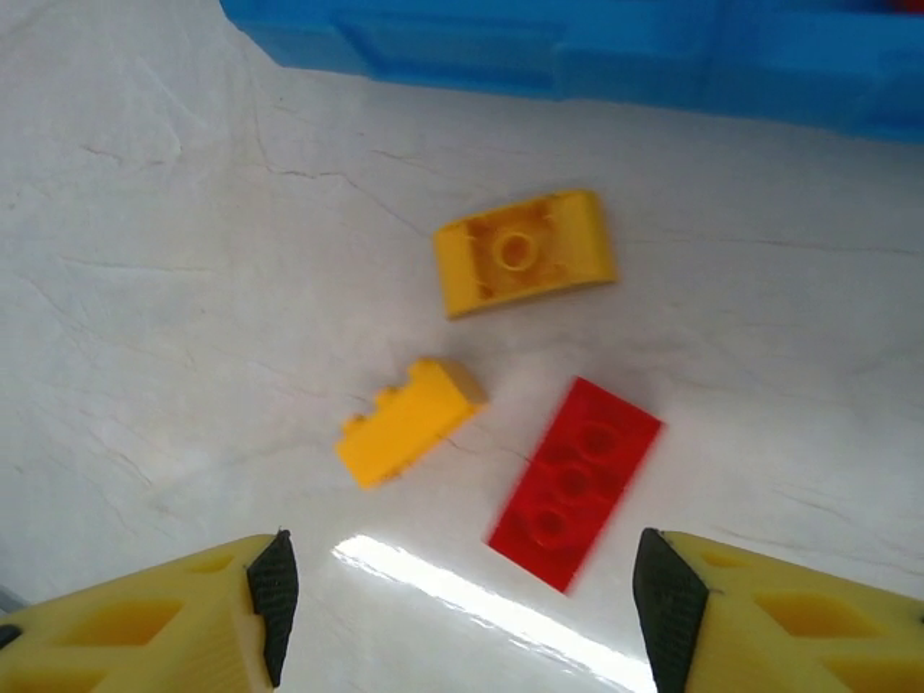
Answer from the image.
<question>Would a small rightward shift of the gripper, as seen by the wrist camera, take it toward or away from the red curved lego @ <592, 451>?</question>
<answer>toward</answer>
<question>If a conveyor moved the red curved lego @ <592, 451> sideways until it reached the gripper, would it carry the red curved lego @ <592, 451> right or left in the camera image?</question>
<answer>left</answer>
